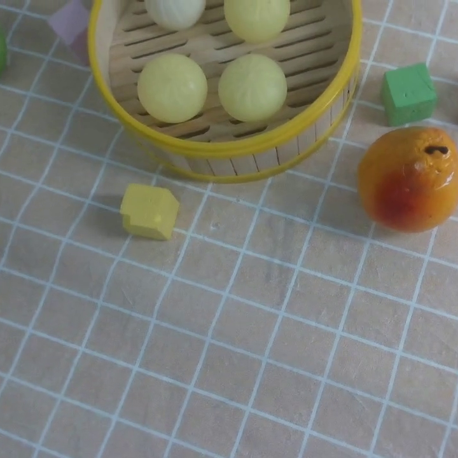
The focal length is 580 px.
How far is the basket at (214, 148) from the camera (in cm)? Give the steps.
Actual size ≈ 21.4 cm
Opposite edges: (100, 91), (355, 91)
Apparent size = 355 - 100 = 255 px
Distance = focal length · actual size / apparent size = 580 · 21.4 / 255 = 48.7 cm
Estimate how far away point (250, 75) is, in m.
0.460
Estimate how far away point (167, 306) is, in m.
0.485
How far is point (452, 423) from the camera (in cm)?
43.7
